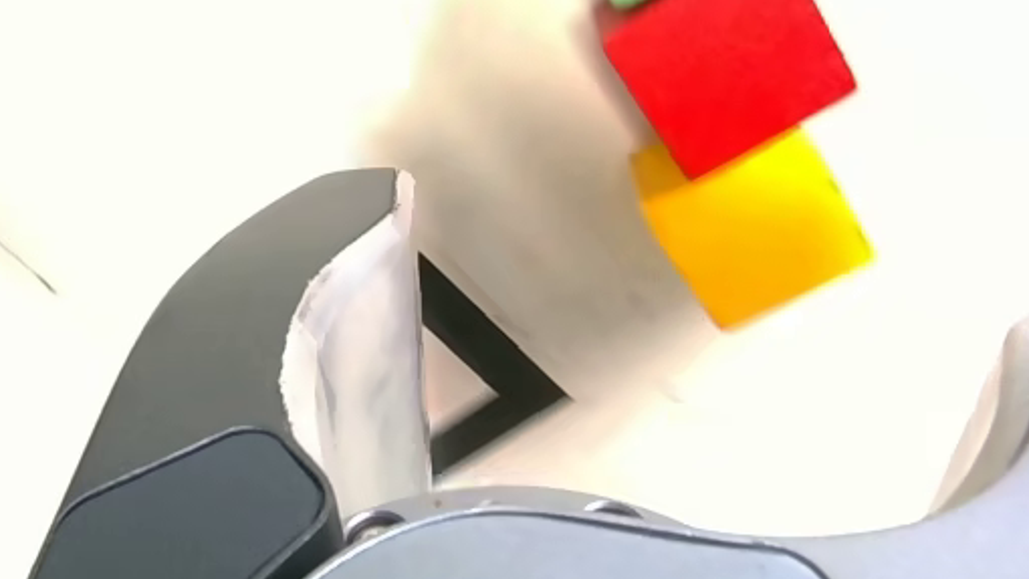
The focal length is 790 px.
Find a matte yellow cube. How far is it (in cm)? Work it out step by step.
Position in the image: (757, 230)
Endpoints: (667, 250), (827, 170)
Span in the image = √((827 − 667)² + (250 − 170)²) = 179 px
True span ≈ 3.9 cm
Distance from the camera = focal length × true span ÷ span in the image = 790 × 3.9 ÷ 179 = 17.2 cm
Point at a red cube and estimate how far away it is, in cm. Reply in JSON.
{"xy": [725, 59], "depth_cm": 16.6}
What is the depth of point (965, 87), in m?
0.199
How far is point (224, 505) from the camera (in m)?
0.068
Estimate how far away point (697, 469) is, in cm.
27.0
